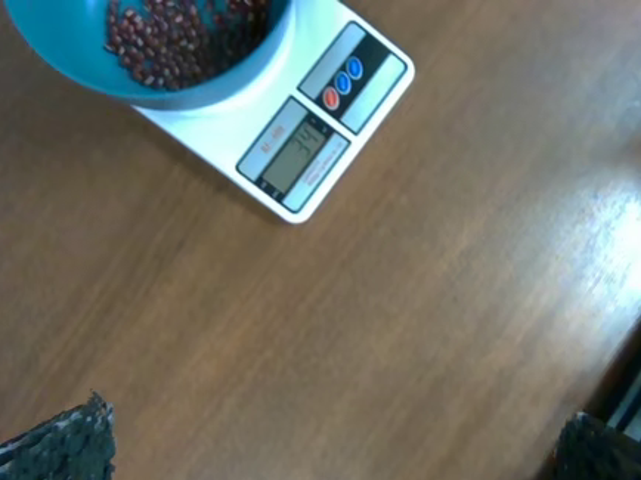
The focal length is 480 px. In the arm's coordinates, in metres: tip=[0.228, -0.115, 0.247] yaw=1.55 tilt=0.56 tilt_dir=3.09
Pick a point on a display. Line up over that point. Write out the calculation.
Display: pixel (304, 145)
Going straight down, the gripper lands at: (336, 350)
Error right in the image ≈ -0.024 m
Error up in the image ≈ 0.147 m
Image right, in the arm's axes = (cos(yaw), sin(yaw)) = (cos(1.55), sin(1.55)) = (0.021, 1.000)
Image up, in the arm's axes = (-sin(yaw), cos(yaw)) = (-1.000, 0.021)
Move = error right × image right + error up × image up = -0.024 × (0.021, 1.000) + 0.147 × (-1.000, 0.021) = (-0.148, -0.021) m
New position = tip + move = (0.228, -0.115) + (-0.148, -0.021) = (0.080, -0.136) m
Distance to move = √((-0.148)² + (-0.021)²) = 0.149 m
Already lined up (within 0.02 m)? 0.149 ≥ 0.02, so no
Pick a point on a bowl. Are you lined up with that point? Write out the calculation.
Bowl: pixel (62, 24)
Going straight down, the gripper lands at: (336, 350)
Error right in the image ≈ -0.170 m
Error up in the image ≈ 0.203 m
Image right, in the arm's axes = (cos(yaw), sin(yaw)) = (cos(1.55), sin(1.55)) = (0.021, 1.000)
Image up, in the arm's axes = (-sin(yaw), cos(yaw)) = (-1.000, 0.021)
Move = error right × image right + error up × image up = -0.170 × (0.021, 1.000) + 0.203 × (-1.000, 0.021) = (-0.207, -0.166) m
New position = tip + move = (0.228, -0.115) + (-0.207, -0.166) = (0.021, -0.281) m
Distance to move = √((-0.207)² + (-0.166)²) = 0.265 m
Lined up (within 0.02 m)? 0.265 ≥ 0.02, so no
